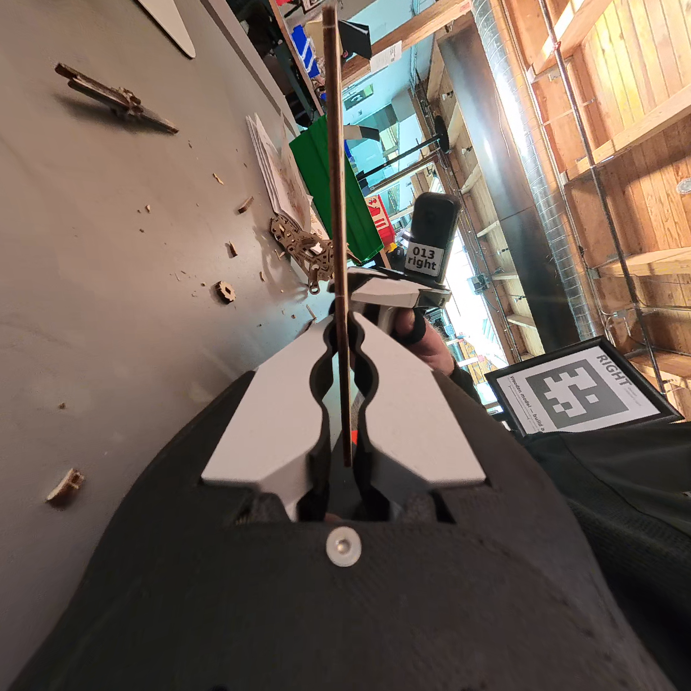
Depth estimate for the surface at (497, 23), please. It's roughly 308.0 centimeters from the lens.
Give me the depth of the surface at (132, 496). 6.0 centimeters.
Under 200 centimeters from the camera, the surface at (635, 405)? Yes
Could you tell me how far apart the surface at (132, 496) and the surface at (176, 670) really are? My estimate is 3.4 centimeters.
How far away does the surface at (637, 30) sit from the point where this was shot? It's 252.8 centimeters away.
Relative to the camera, is the surface at (347, 204) farther off than the surface at (176, 670)? Yes
What's the range from the camera to the surface at (641, 351)? It's roughly 370.3 centimeters from the lens.
